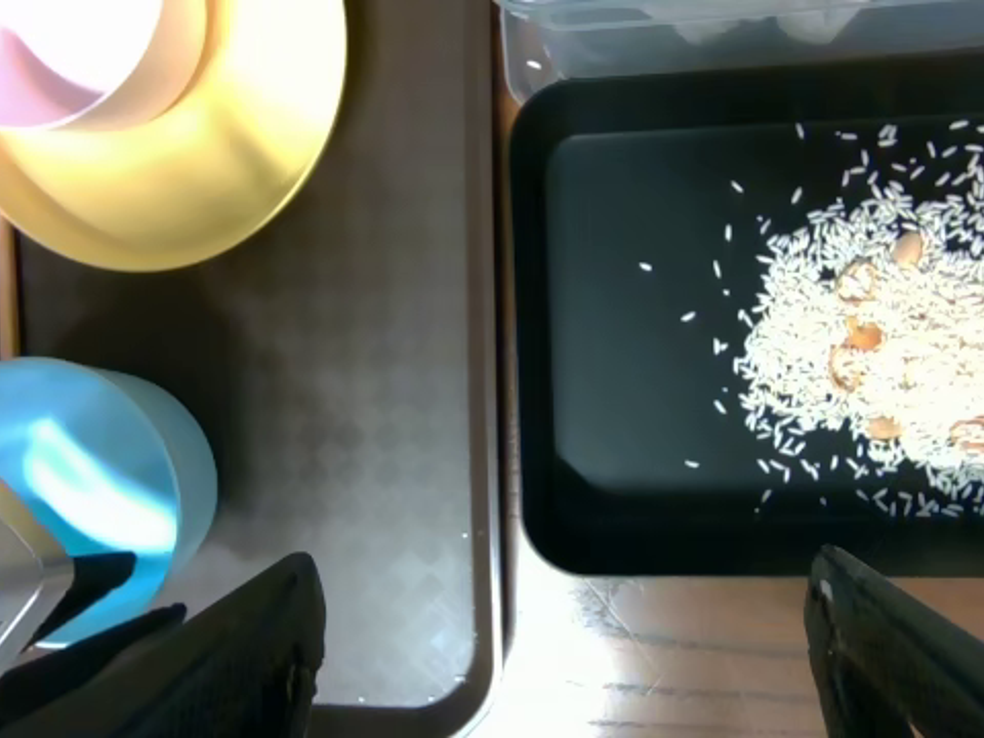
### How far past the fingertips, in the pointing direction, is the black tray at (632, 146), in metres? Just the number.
0.221

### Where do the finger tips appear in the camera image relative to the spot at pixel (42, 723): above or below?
above

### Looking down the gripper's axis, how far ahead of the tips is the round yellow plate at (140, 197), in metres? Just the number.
0.229

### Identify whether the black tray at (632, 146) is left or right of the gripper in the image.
right

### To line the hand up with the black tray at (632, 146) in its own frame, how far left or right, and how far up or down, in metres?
right by 0.032 / up by 0.039

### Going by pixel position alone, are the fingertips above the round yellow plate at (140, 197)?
no

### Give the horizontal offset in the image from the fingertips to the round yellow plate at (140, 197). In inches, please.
left by 7.4

